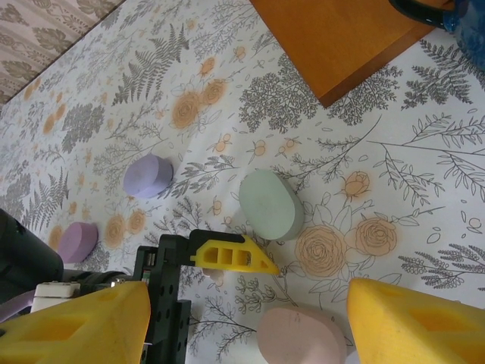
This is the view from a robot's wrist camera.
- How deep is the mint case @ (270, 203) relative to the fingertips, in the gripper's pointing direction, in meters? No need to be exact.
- 0.13 meters ahead.
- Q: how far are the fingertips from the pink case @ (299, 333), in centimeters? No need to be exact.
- Roughly 12 centimeters.
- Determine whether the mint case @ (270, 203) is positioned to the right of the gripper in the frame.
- yes
